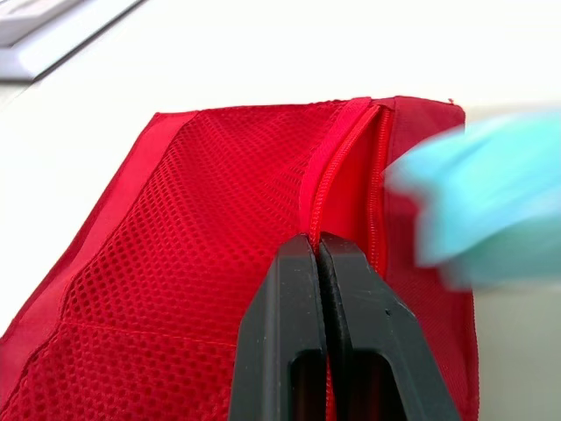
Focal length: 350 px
Question: When you look at this photo, can you tell me which of the two, pixel [296, 299] or pixel [375, 182], is positioned farther away from the camera that took it?
Answer: Pixel [375, 182]

Question: When you look at this photo, can you tell me which of the two, pixel [90, 227] or pixel [355, 207], is positioned farther away from the camera that took it?
Answer: Pixel [90, 227]

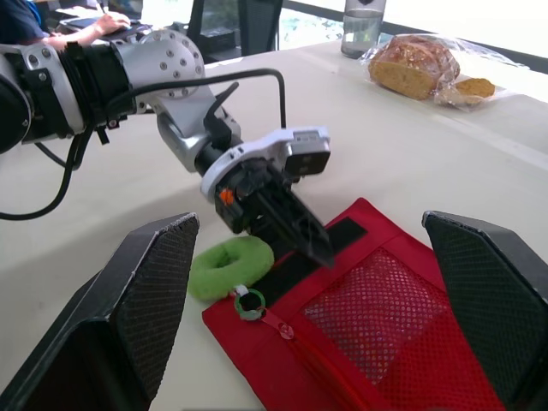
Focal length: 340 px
Question: When you look at this photo, can you tell me which of the two, pixel [303, 397] or pixel [362, 185], is positioned farther away from the camera that took it?
Answer: Pixel [362, 185]

Question: When you look at this photo, can you tell me which of the two, pixel [310, 348] or pixel [246, 216], is positioned farther away from the camera that took it?
Answer: Pixel [246, 216]

